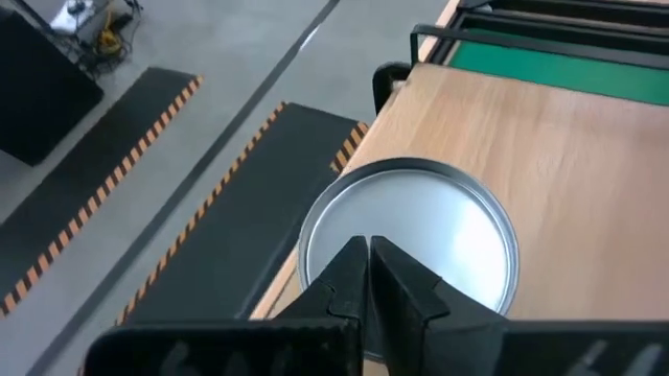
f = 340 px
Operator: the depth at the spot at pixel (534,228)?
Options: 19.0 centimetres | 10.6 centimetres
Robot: 19.0 centimetres
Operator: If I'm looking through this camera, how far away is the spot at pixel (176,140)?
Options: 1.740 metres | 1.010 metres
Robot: 1.740 metres
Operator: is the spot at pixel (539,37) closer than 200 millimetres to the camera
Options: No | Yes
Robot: No
